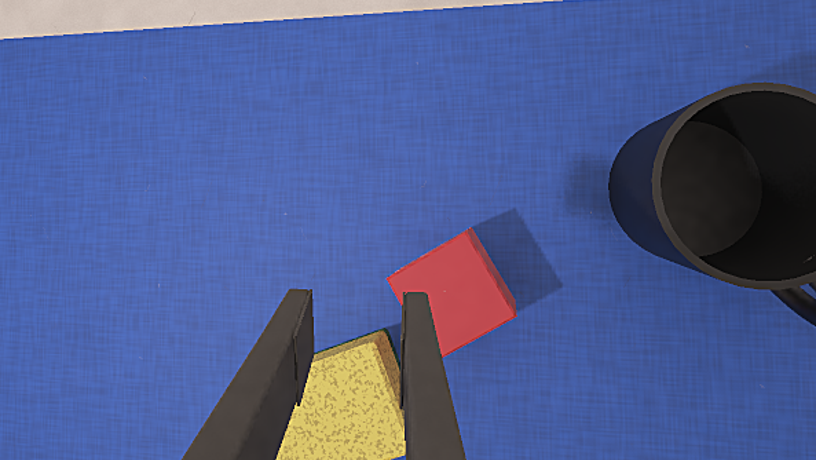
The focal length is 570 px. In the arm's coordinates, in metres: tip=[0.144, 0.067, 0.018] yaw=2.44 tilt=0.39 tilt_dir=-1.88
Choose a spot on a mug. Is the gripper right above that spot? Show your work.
Mug: pixel (754, 196)
Going straight down, the gripper lands at: (416, 271)
Error right in the picture ≈ 0.161 m
Error up in the picture ≈ 0.039 m
Picture right, in the arm's axes = (cos(yaw), sin(yaw)) = (cos(2.44), sin(2.44)) = (-0.764, 0.645)
Picture up, in the arm's axes = (-sin(yaw), cos(yaw)) = (-0.645, -0.764)
Move = error right * picture right + error up * picture up = 0.161 * (-0.764, 0.645) + 0.039 * (-0.645, -0.764) = (-0.148, 0.074) m
Target = tip + move = (0.144, 0.067) + (-0.148, 0.074) = (-0.004, 0.141) m
Length of the move = sqrt((-0.148)^2 + 0.074^2) = 0.165 m
Lined up (within 0.02 m)? 0.165 >= 0.02, so no
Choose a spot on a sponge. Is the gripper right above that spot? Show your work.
Sponge: pixel (343, 415)
Going straight down, the gripper lands at: (416, 271)
Error right in the picture ≈ -0.037 m
Error up in the picture ≈ -0.073 m
Picture right, in the arm's axes = (cos(yaw), sin(yaw)) = (cos(2.44), sin(2.44)) = (-0.764, 0.645)
Picture up, in the arm's axes = (-sin(yaw), cos(yaw)) = (-0.645, -0.764)
Move = error right * picture right + error up * picture up = -0.037 * (-0.764, 0.645) + (-0.073) * (-0.645, -0.764) = (0.075, 0.032) m
Target = tip + move = (0.144, 0.067) + (0.075, 0.032) = (0.219, 0.099) m
Length of the move = sqrt(0.075^2 + 0.032^2) = 0.082 m
Lined up (within 0.02 m)? 0.082 >= 0.02, so no
